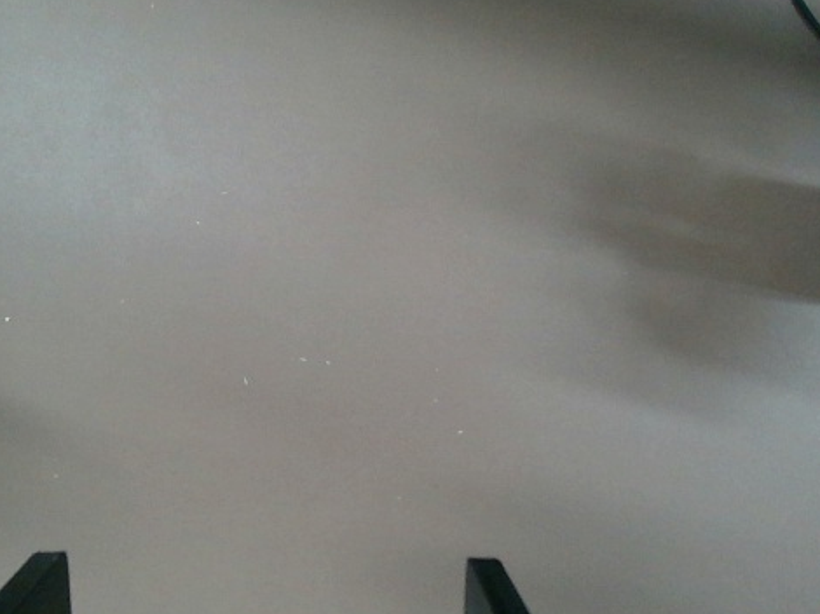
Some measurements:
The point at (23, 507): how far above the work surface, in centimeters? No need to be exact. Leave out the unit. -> 0
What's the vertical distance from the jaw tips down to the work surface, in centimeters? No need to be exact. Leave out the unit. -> 43
